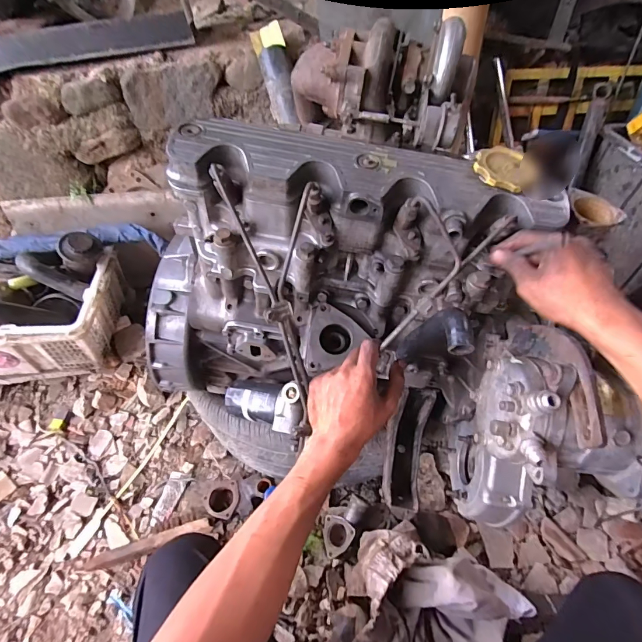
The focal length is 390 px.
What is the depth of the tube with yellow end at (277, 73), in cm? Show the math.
Opposite edges: (264, 26), (292, 126)
Physical size ≈ 25.4 cm
Apparent size = √((292 − 264)² + (126 − 26)²) = 104 px
Distance from the camera = focal length × physical size ÷ apparent size = 390 × 25.4 ÷ 104 = 95.2 cm
